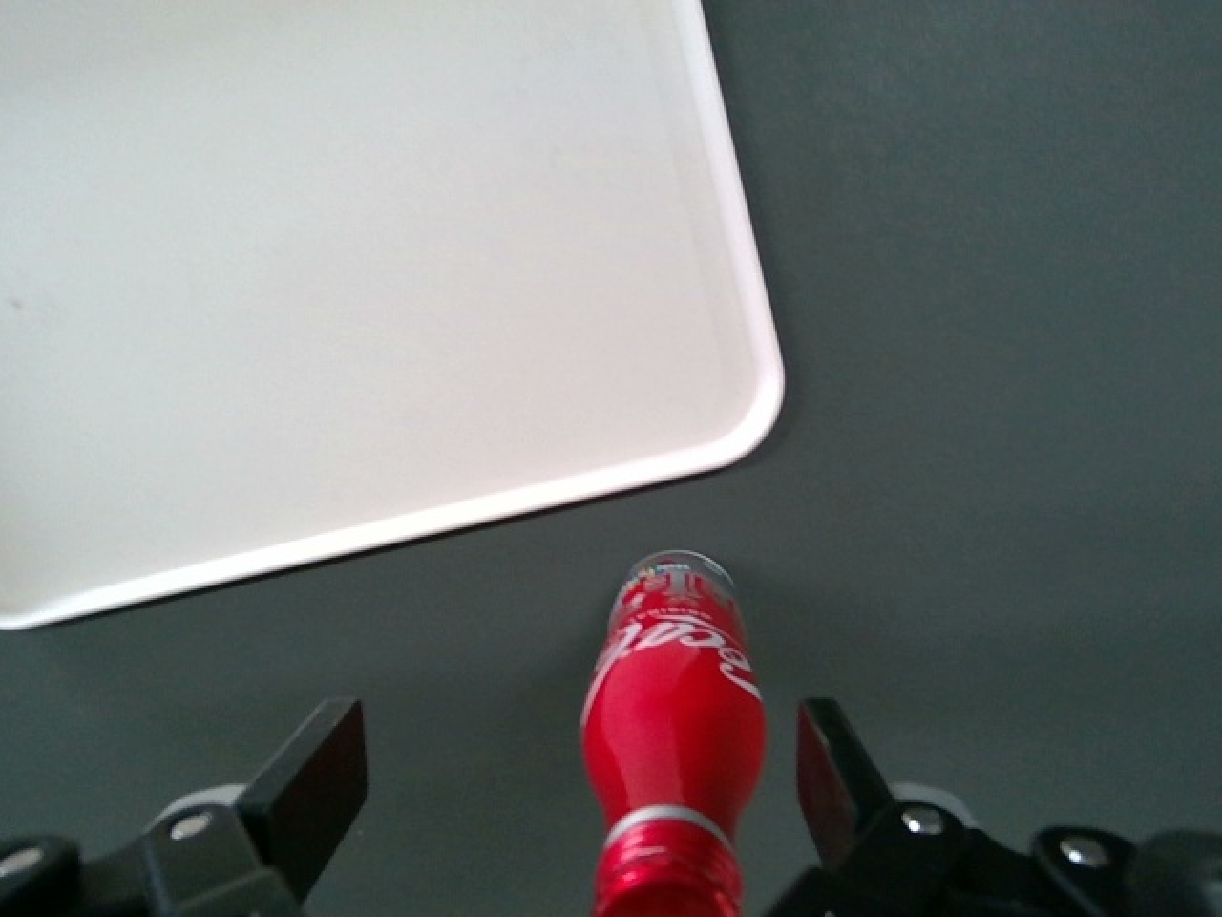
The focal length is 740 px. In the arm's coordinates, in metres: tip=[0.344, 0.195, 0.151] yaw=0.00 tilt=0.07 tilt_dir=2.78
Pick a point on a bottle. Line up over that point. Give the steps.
Bottle: pixel (673, 717)
Where the gripper would land: (624, 545)
Offset right in the picture ≈ 0.021 m
Offset up in the picture ≈ -0.010 m
Picture right, in the arm's axes = (cos(yaw), sin(yaw)) = (cos(0.00), sin(0.00)) = (1.000, 0.000)
Picture up, in the arm's axes = (-sin(yaw), cos(yaw)) = (0.000, 1.000)
Move = offset right × picture right + offset up × picture up = 0.021 × (1.000, 0.000) + (-0.010) × (0.000, 1.000) = (0.021, -0.010) m
New position = tip + move = (0.344, 0.195) + (0.021, -0.010) = (0.365, 0.185) m
Length of the move = √(0.021² + (-0.010)²) = 0.023 m
Lined up to begin with (within 0.02 m)? 0.023 ≥ 0.02, so no
